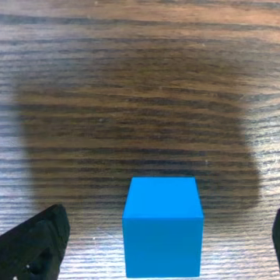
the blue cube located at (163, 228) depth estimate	8.0 cm
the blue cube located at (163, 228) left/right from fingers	0.2 cm left
